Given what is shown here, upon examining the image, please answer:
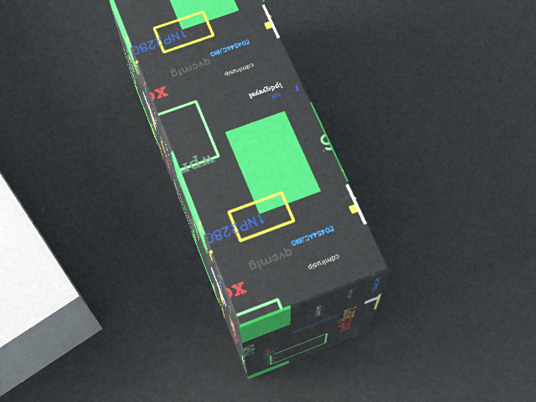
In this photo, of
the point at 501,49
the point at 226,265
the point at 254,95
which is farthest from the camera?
the point at 501,49

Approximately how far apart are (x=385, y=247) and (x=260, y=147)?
11.3 centimetres

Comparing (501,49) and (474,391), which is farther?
(501,49)

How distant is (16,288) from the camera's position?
439 millimetres

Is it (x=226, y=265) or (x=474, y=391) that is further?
(x=474, y=391)

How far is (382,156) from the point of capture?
0.47m

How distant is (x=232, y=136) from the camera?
36.5 centimetres

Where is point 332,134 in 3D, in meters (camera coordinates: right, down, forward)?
(0.033, -0.034, 0.471)

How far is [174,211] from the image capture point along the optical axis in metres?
0.46

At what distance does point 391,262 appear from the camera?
0.44 metres

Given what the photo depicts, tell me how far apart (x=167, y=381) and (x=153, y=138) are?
0.13 m

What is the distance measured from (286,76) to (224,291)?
0.304 feet

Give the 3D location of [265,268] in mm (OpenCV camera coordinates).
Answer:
(-1, 25, 343)

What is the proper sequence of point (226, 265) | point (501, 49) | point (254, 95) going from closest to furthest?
1. point (226, 265)
2. point (254, 95)
3. point (501, 49)

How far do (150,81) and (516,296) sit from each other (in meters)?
0.20

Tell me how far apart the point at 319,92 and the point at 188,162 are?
0.14 metres

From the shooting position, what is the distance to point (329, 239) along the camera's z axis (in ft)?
1.14

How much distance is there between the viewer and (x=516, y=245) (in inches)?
17.58

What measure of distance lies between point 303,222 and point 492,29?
20.6 cm

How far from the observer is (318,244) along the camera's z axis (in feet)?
1.14

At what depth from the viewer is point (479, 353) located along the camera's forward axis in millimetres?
427

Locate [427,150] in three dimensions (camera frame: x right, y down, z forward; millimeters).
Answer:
(82, -26, 467)
